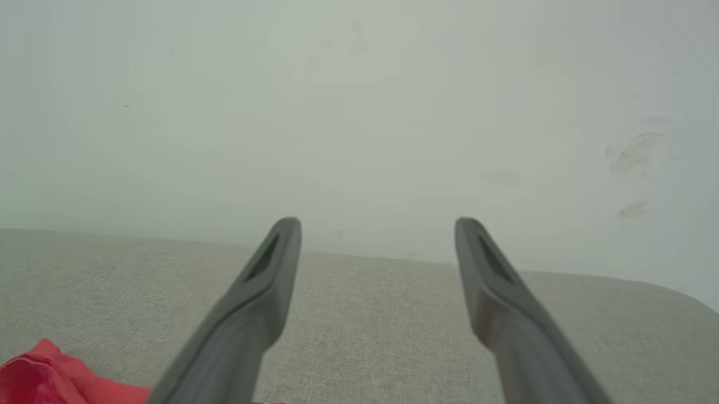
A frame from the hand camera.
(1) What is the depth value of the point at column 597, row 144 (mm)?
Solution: 582 mm.
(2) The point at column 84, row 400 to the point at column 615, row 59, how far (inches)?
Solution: 27.5 in.
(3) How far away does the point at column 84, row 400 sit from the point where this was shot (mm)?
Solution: 232 mm.
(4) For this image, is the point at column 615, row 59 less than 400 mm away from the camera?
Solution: No.
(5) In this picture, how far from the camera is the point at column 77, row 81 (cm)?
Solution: 69.0 cm.
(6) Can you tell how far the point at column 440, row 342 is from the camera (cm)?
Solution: 33.4 cm.
